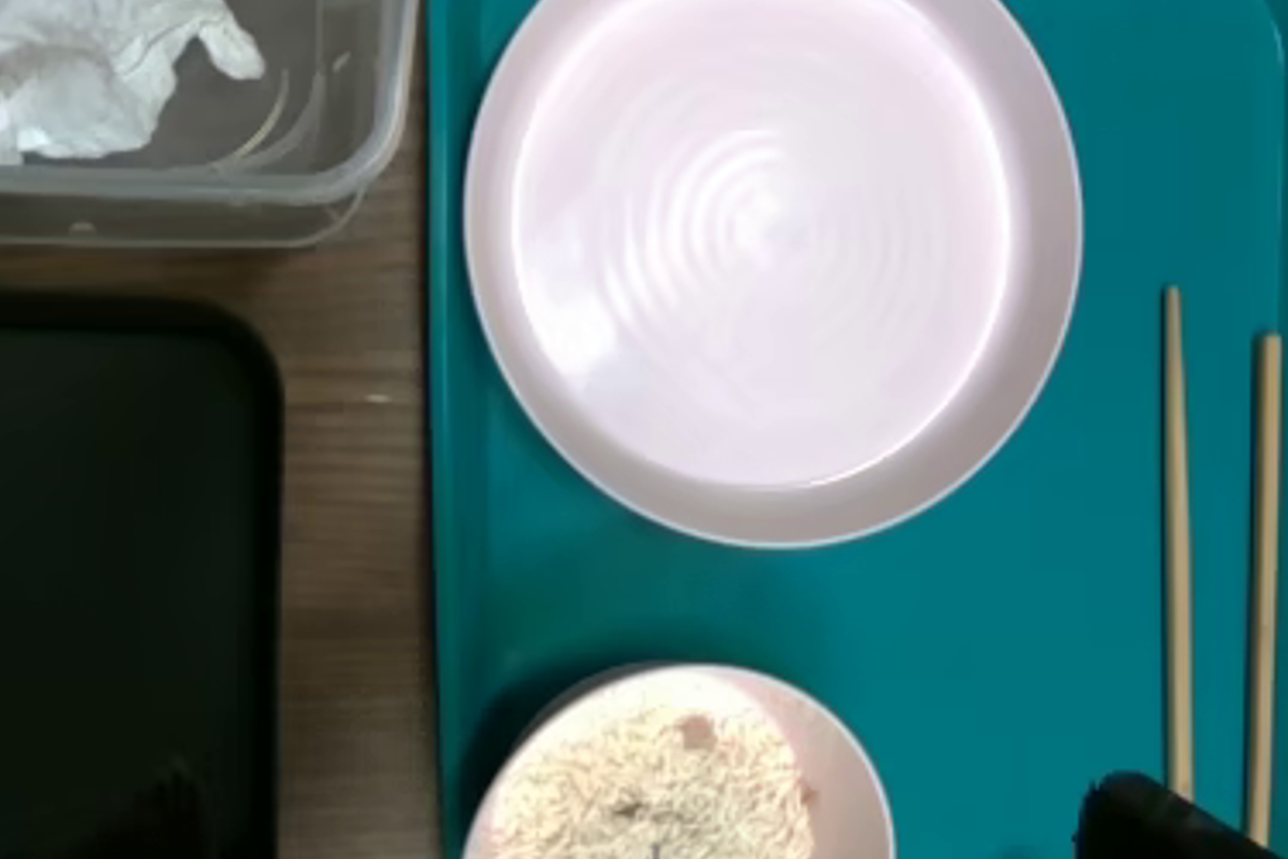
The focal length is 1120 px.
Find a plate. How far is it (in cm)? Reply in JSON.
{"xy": [771, 190], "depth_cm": 33.3}
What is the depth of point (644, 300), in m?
0.326
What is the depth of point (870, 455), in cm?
34.5
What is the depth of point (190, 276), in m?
0.302
